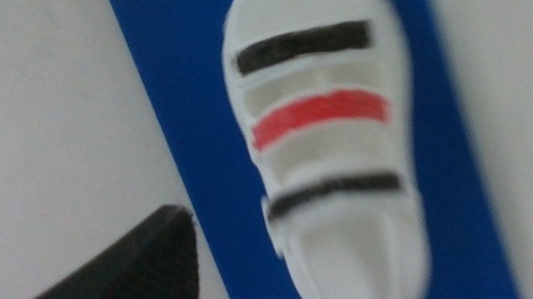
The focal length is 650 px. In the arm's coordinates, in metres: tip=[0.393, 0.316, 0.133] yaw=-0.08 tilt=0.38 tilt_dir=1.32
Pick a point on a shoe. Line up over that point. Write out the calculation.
Shoe: at (323, 144)
Going straight down, the gripper lands at: (362, 199)
Error right in the image ≈ -0.012 m
Error up in the image ≈ 0.016 m
Image right, in the arm's axes = (cos(yaw), sin(yaw)) = (cos(-0.08), sin(-0.08)) = (0.997, -0.080)
Image up, in the arm's axes = (-sin(yaw), cos(yaw)) = (0.080, 0.997)
Move = error right · image right + error up · image up = -0.012 · (0.997, -0.080) + 0.016 · (0.080, 0.997) = (-0.011, 0.017) m
New position = tip + move = (0.393, 0.316) + (-0.011, 0.017) = (0.382, 0.333) m
Distance to move = √((-0.011)² + 0.017²) = 0.02025 m
Lined up already (within 0.02 m)? 0.02025 ≥ 0.02, so no
